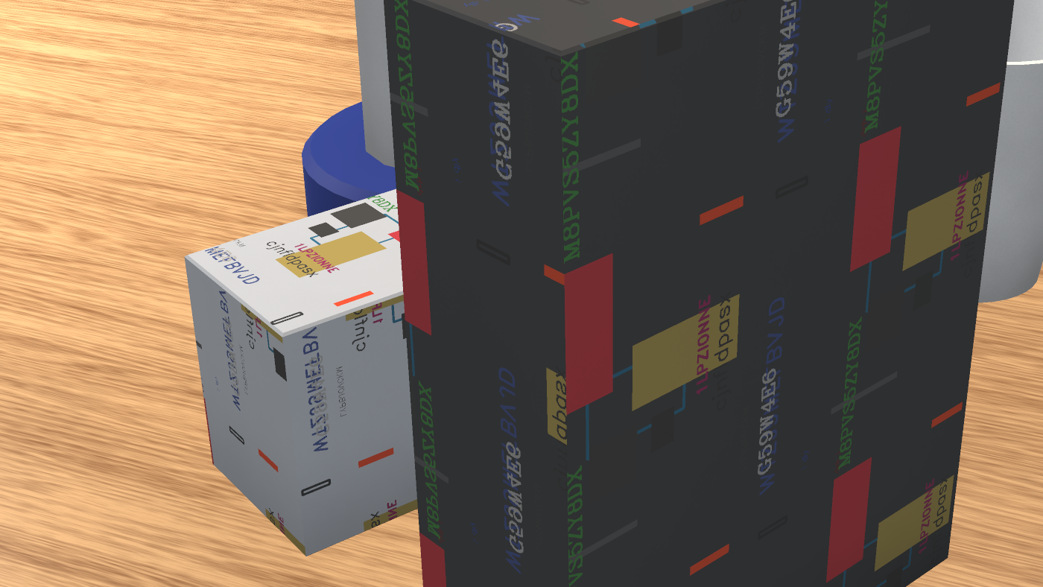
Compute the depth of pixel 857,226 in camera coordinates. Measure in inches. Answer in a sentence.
The depth of pixel 857,226 is 16.7 inches.
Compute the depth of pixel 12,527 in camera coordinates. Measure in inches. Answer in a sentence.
The depth of pixel 12,527 is 21.6 inches.
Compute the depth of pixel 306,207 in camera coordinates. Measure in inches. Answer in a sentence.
The depth of pixel 306,207 is 29.7 inches.
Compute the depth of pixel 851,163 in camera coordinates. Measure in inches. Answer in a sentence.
The depth of pixel 851,163 is 16.3 inches.
